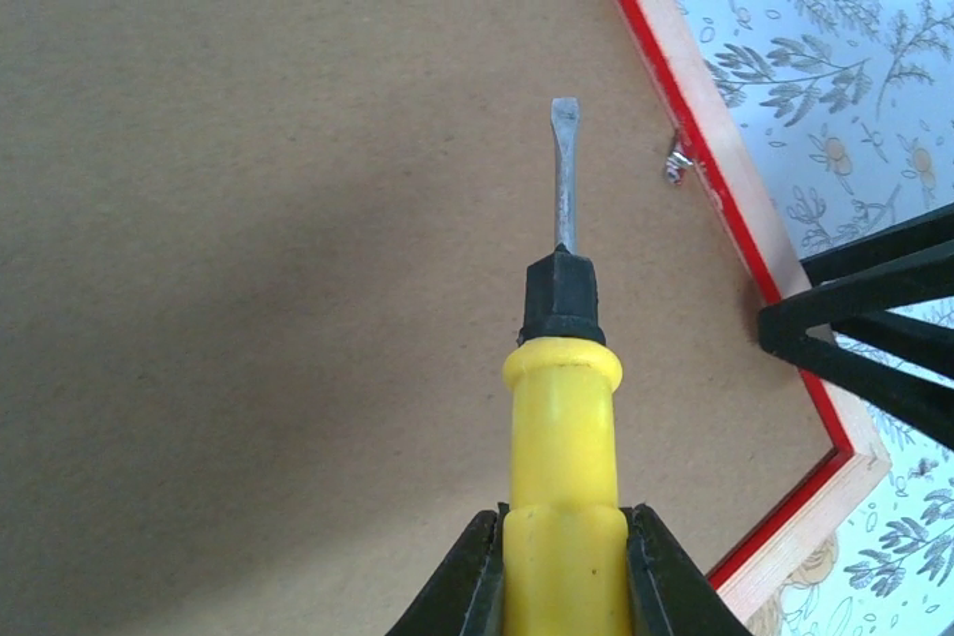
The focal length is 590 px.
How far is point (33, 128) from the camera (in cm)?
13.1
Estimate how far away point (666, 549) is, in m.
0.07
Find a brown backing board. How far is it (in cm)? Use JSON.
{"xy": [262, 176], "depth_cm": 14.5}
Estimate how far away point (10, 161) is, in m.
0.13
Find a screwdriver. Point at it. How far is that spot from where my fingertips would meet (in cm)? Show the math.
Where the fingertips would meet: at (564, 539), depth ~ 9.5 cm
Screwdriver: at (564, 528), depth ~ 7.7 cm
Forward = object depth - fingertip depth = 7.7 - 9.5 = -1.8 cm
Right of the fingertips ~ 0.0 cm
Down from the fingertips ~ -0.8 cm
Total distance = sqrt(forward**2 + right**2 + down**2) = sqrt((-1.8)**2 + 0.0**2 + (-0.8)**2) = 2.0 cm
